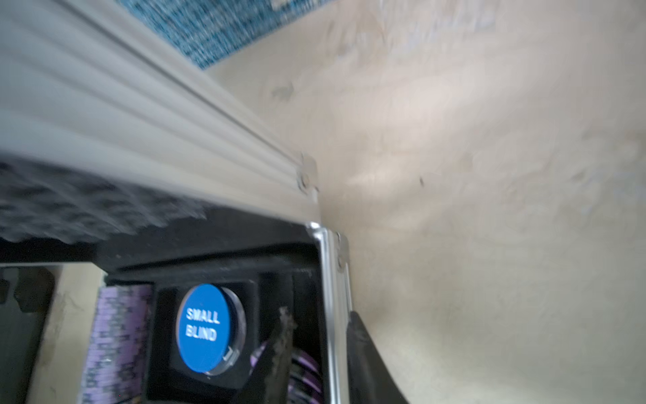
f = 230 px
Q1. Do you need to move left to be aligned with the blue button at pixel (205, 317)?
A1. Yes.

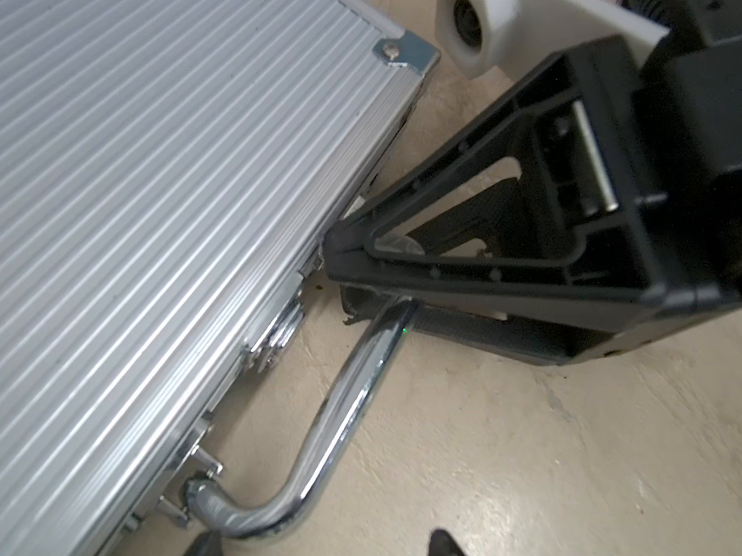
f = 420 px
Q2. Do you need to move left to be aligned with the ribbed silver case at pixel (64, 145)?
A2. Yes.

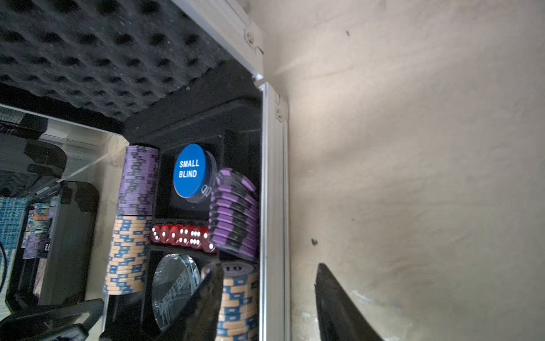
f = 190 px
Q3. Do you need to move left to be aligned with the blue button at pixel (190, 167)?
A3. Yes.

